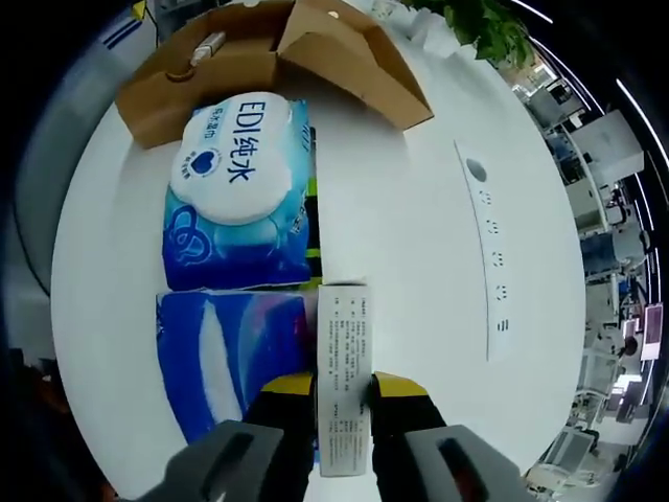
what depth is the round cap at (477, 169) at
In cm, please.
about 24.9 cm
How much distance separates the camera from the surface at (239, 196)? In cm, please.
about 9.7 cm
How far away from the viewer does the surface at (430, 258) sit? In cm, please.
about 20.1 cm
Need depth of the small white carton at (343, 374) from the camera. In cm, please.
about 9.9 cm
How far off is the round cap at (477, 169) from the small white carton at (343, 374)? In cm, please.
about 31.0 cm
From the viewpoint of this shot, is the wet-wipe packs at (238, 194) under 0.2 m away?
yes
